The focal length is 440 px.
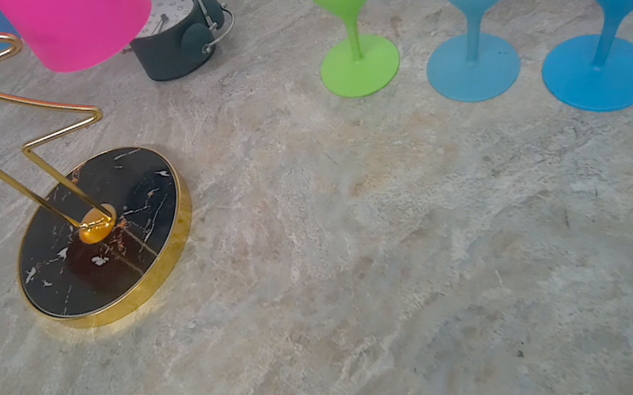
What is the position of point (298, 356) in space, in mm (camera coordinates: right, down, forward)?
(-13, 100, 300)

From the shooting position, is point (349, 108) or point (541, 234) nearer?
point (541, 234)

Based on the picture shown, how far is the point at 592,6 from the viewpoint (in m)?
0.378

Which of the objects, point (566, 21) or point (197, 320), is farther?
point (566, 21)

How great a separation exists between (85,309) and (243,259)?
12.4cm

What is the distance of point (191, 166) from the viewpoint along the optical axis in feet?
1.333

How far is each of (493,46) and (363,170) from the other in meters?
0.157

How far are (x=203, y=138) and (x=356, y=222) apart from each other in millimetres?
177

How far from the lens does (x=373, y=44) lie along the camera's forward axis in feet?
1.372

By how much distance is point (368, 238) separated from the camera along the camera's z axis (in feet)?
1.077

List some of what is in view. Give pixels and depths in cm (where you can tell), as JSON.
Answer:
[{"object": "dark alarm clock", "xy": [182, 32], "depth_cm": 43.3}, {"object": "gold wire wine glass rack", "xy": [100, 238]}]

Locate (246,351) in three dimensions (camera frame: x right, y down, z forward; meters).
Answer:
(-0.050, 0.101, 0.311)

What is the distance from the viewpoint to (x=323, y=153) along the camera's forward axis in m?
0.377

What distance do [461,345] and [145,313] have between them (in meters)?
0.234

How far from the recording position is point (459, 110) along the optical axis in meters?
0.361

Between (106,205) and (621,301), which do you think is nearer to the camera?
(621,301)

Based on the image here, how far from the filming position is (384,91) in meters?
0.392

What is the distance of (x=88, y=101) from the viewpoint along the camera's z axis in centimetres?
49.4
